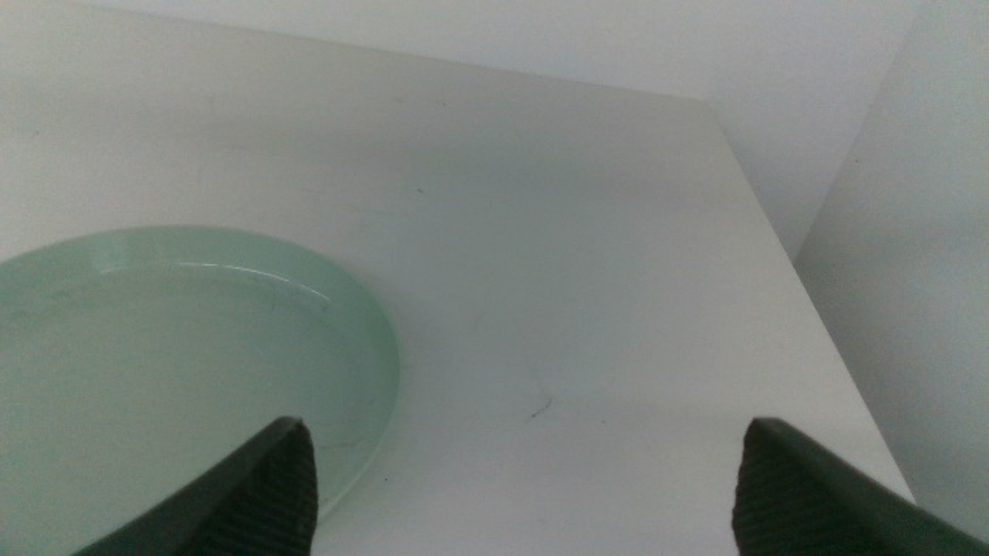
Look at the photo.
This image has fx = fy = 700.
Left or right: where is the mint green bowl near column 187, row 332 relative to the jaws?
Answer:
Left.
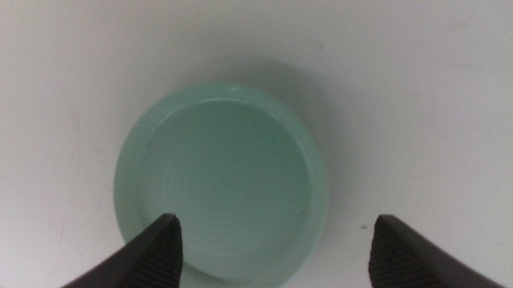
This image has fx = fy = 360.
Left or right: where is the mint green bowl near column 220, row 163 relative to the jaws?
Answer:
Left.
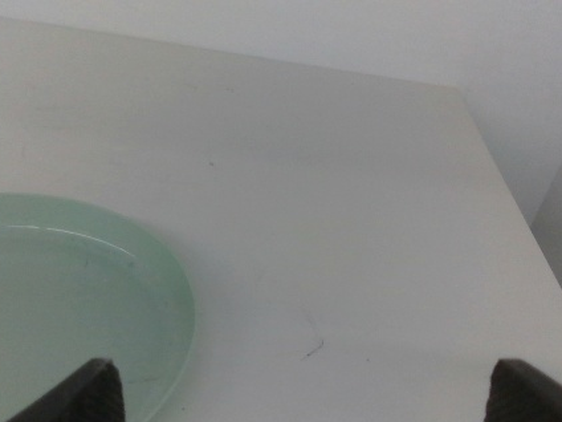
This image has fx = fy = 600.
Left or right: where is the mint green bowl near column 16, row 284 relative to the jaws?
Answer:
Left.
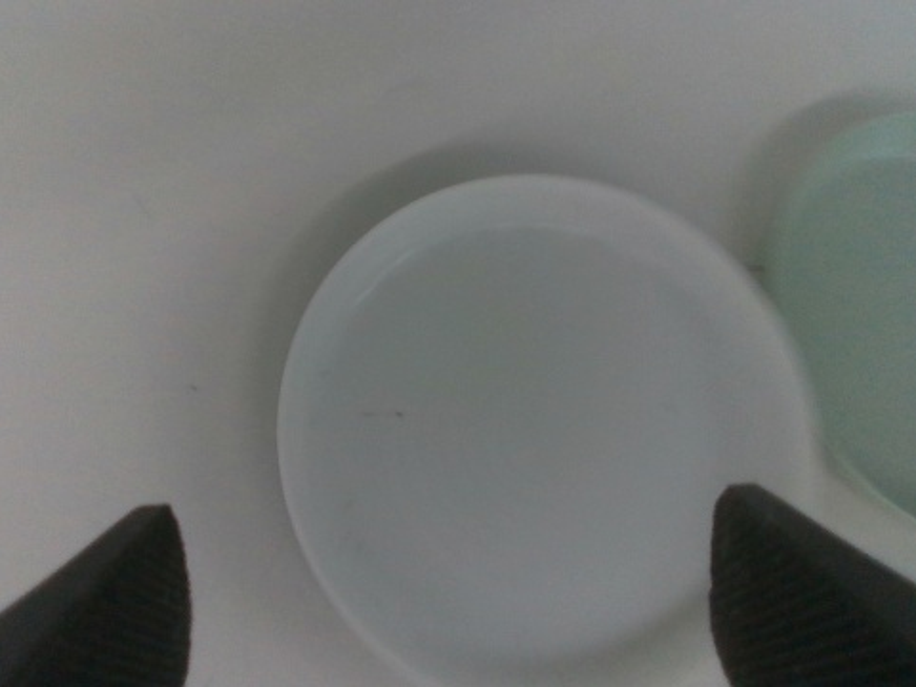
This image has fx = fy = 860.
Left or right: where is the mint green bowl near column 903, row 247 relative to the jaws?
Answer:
Right.
